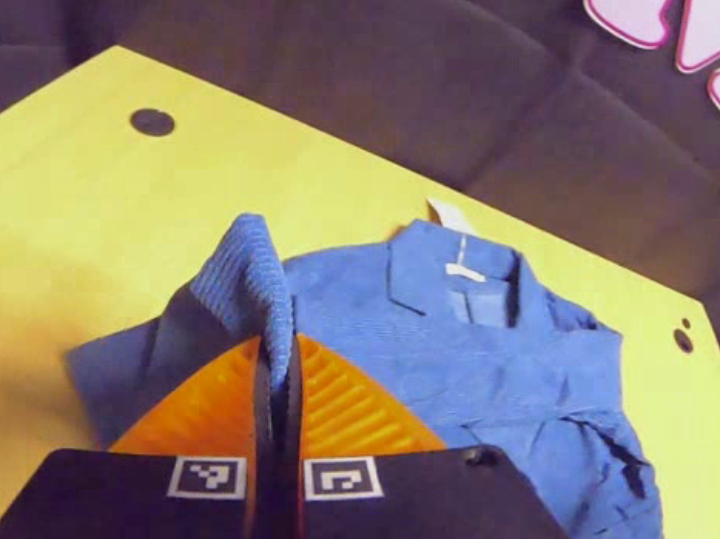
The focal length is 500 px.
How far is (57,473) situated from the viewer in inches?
2.70

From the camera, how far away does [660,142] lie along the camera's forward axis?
55.3 cm

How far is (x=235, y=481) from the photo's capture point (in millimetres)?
77

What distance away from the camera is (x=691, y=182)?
59.6cm

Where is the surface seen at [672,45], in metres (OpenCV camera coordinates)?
(0.386, -0.262, 0.439)

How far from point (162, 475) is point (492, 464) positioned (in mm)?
58

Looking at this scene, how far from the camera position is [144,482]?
0.072 m

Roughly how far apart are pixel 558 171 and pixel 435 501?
632 mm

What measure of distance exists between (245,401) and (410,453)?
0.139 ft

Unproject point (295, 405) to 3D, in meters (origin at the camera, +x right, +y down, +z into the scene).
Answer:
(-0.014, 0.037, 0.113)

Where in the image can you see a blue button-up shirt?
(475, 358)

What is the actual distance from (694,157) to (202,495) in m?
0.726

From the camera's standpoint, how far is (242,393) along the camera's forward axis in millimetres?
113

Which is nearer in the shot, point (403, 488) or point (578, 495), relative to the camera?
point (403, 488)

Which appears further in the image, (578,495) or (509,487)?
(578,495)

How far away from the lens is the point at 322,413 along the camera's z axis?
0.354ft

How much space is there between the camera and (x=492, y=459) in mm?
86
